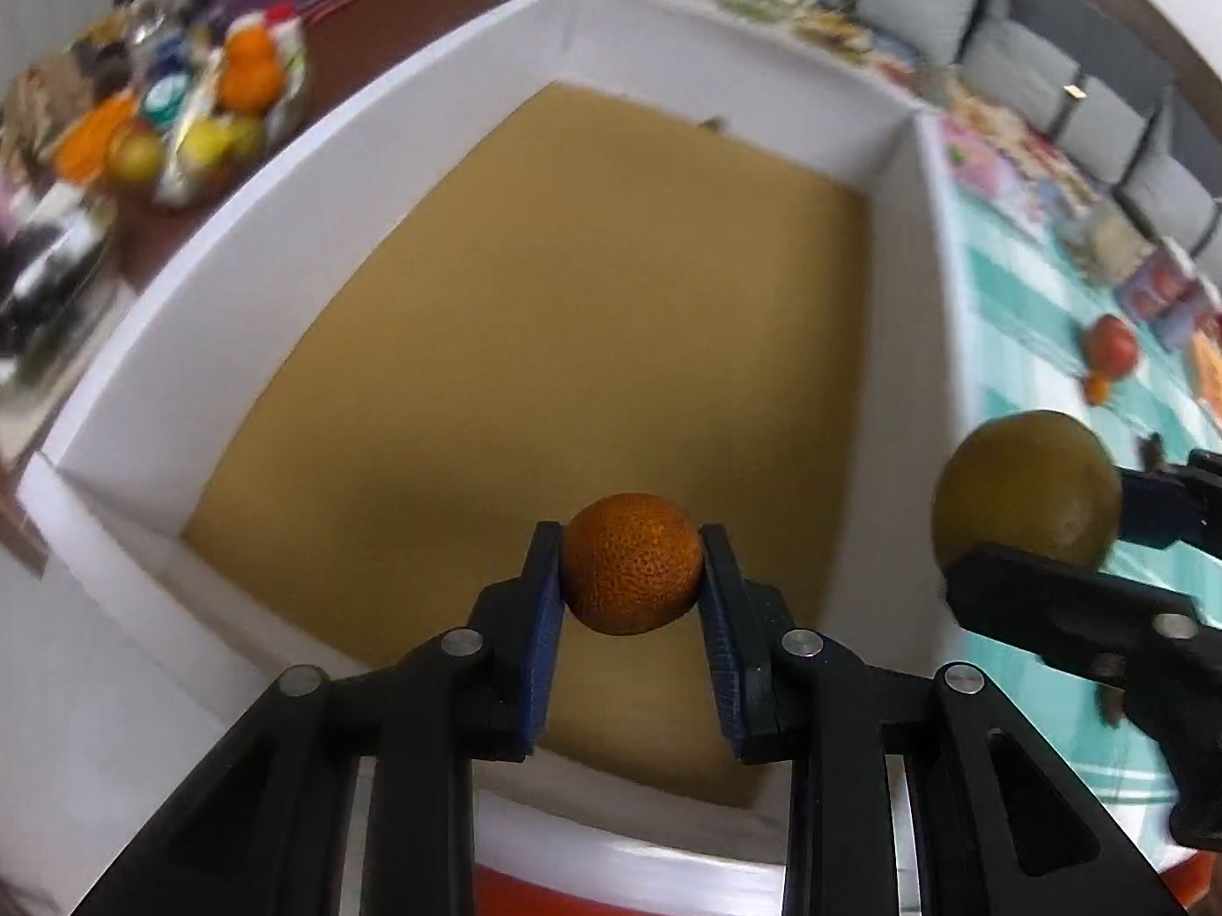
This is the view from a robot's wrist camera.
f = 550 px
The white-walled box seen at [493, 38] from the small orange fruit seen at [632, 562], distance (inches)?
Close to 12.7 in.

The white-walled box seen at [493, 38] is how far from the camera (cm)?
Looks like 28.0 cm.

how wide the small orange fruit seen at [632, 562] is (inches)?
Roughly 1.1 in.

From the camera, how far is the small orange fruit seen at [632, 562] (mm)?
Looks like 103 mm.

